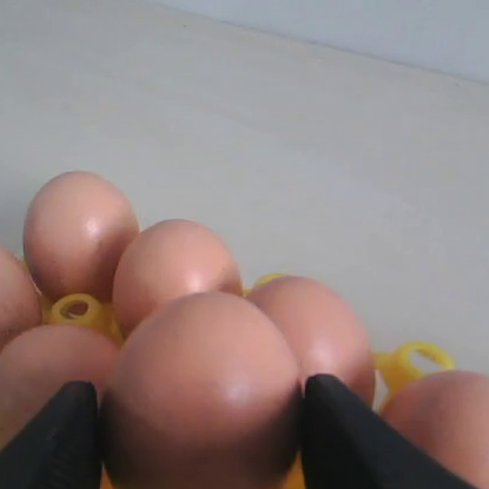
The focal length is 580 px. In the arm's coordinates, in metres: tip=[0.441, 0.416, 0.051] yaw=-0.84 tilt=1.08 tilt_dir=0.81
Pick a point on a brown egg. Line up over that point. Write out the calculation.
Brown egg: pixel (204, 342)
Spot straight below the gripper: (198, 422)
Offset right in the image: about 0.004 m
Offset up in the image: about 0.004 m
Image right, in the arm's axes = (cos(yaw), sin(yaw)) = (cos(-0.84), sin(-0.84)) = (0.667, -0.745)
Image up, in the arm's axes = (-sin(yaw), cos(yaw)) = (0.745, 0.667)
Move = offset right * image right + offset up * image up = 0.004 * (0.667, -0.745) + 0.004 * (0.745, 0.667) = (0.006, 0.000) m
Goal = tip + move = (0.441, 0.416) + (0.006, 0.000) = (0.447, 0.416) m
Length of the move = sqrt(0.006^2 + 0.000^2) = 0.006 m
Lined up already (within 0.02 m)? 0.006 < 0.02, so yes
